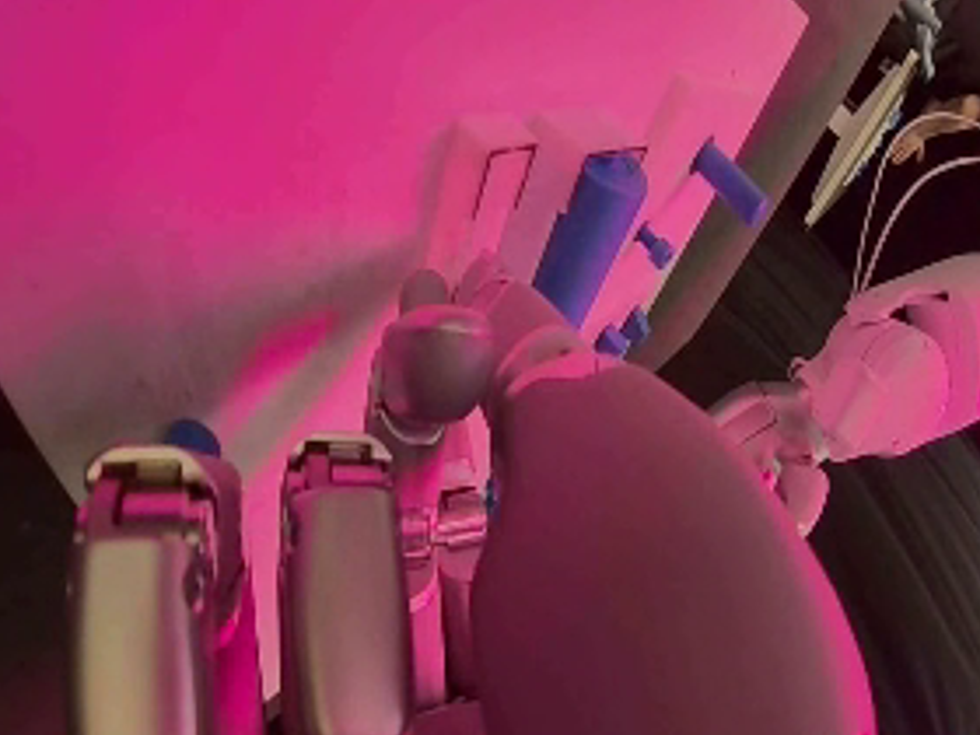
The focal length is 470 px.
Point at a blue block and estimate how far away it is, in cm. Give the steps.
Location: (589, 232)
Endpoints: (557, 219), (618, 247)
Size in pixels = sqrt((618 - 557)^2 + (247 - 219)^2) = 67 px
True size: about 2.1 cm
Distance from the camera = focal length * true size / size in pixels = 470 * 2.1 / 67 = 14.7 cm
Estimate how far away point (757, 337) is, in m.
1.537
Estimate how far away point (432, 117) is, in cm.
10.4
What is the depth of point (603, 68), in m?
0.136
